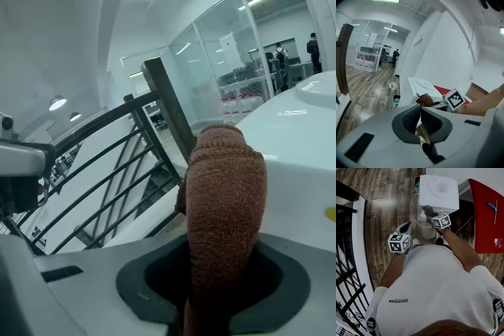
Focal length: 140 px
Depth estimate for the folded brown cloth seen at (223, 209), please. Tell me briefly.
Measured from the camera, the folded brown cloth seen at (223, 209) is 0.2 ft away.
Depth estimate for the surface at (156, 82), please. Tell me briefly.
Measured from the camera, the surface at (156, 82) is 3.7 ft away.
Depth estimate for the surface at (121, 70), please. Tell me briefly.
Measured from the camera, the surface at (121, 70) is 10.1 ft away.
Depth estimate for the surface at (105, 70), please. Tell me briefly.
Measured from the camera, the surface at (105, 70) is 9.6 ft away.
